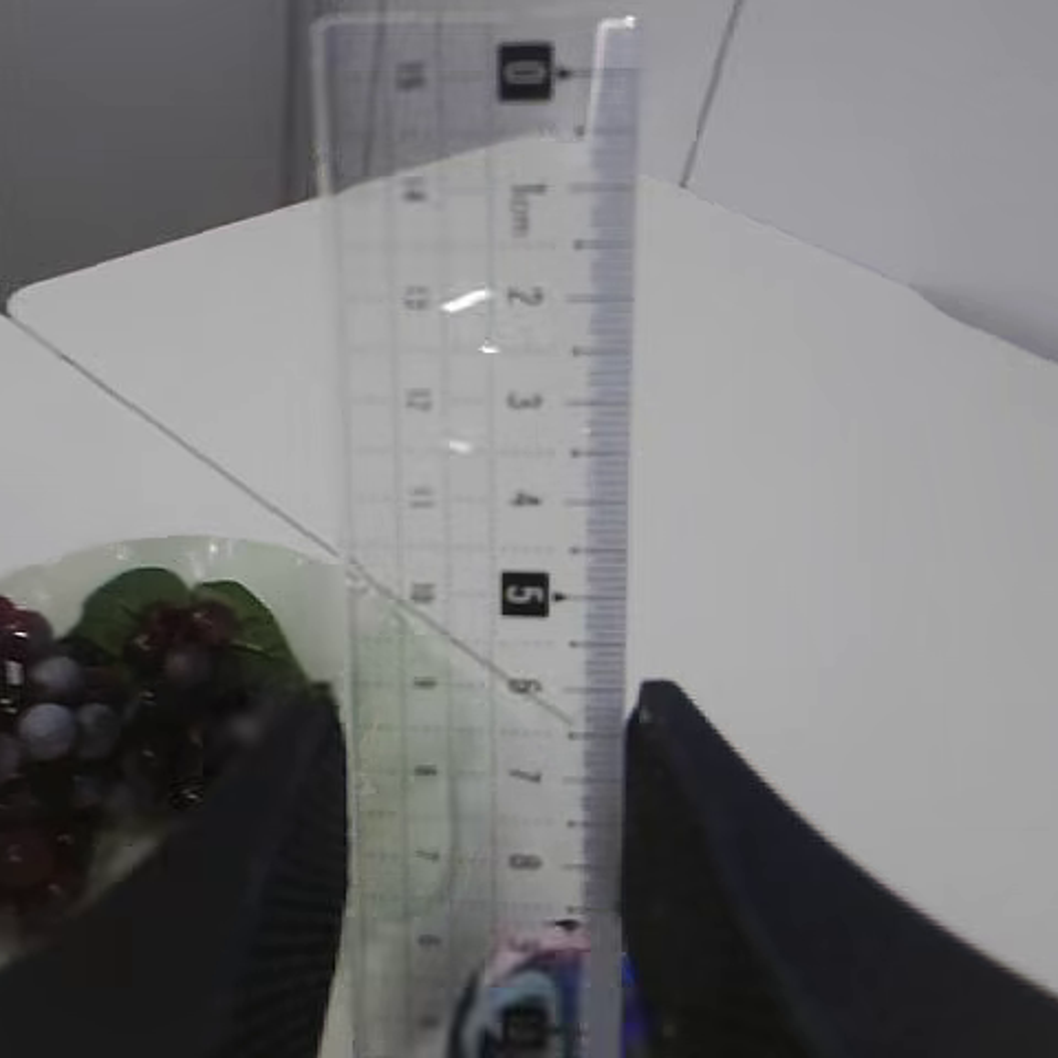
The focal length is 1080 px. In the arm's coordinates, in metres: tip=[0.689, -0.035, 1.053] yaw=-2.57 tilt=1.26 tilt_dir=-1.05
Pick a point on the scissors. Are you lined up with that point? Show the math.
Scissors: pixel (519, 995)
Where the gripper would land if lowered straight down: (478, 714)
Error right in the image ≈ 0.008 m
Error up in the image ≈ -0.022 m
Image right, in the arm's axes = (cos(yaw), sin(yaw)) = (cos(-2.57), sin(-2.57)) = (-0.841, -0.541)
Image up, in the arm's axes = (-sin(yaw), cos(yaw)) = (0.541, -0.841)
Move = error right · image right + error up · image up = 0.008 · (-0.841, -0.541) + (-0.022) · (0.541, -0.841) = (-0.019, 0.014) m
Goal = tip + move = (0.689, -0.035) + (-0.019, 0.014) = (0.670, -0.021) m
Length of the move = √((-0.019)² + 0.014²) = 0.024 m
Lined up (within 0.02 m)? 0.024 ≥ 0.02, so no
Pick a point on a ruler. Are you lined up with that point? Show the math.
Ruler: pixel (481, 508)
Where the gripper would land if lowered straight down: (478, 714)
Error right in the image ≈ -0.004 m
Error up in the image ≈ 0.007 m
Image right, in the arm's axes = (cos(yaw), sin(yaw)) = (cos(-2.57), sin(-2.57)) = (-0.841, -0.541)
Image up, in the arm's axes = (-sin(yaw), cos(yaw)) = (0.541, -0.841)
Move = error right · image right + error up · image up = -0.004 · (-0.841, -0.541) + 0.007 · (0.541, -0.841) = (0.007, -0.004) m
Goal = tip + move = (0.689, -0.035) + (0.007, -0.004) = (0.696, -0.039) m
Length of the move = √(0.007² + (-0.004)²) = 0.008 m
Lined up (within 0.02 m)? 0.008 < 0.02, so yes
